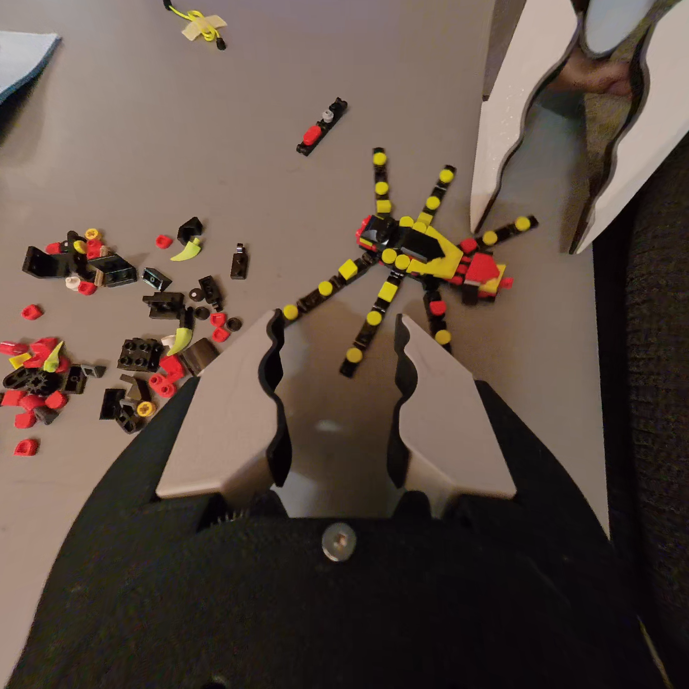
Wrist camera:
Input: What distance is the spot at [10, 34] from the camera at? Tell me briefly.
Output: About 9.1 inches.
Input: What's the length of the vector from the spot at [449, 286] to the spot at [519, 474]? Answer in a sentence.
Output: That's roughly 5.2 inches.
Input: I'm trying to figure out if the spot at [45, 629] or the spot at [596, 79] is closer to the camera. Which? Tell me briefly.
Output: Should be the spot at [45, 629].
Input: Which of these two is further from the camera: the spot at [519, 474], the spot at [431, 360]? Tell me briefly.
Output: Looks like the spot at [431, 360].
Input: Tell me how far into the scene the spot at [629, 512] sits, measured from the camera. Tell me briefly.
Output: About 5.6 inches.
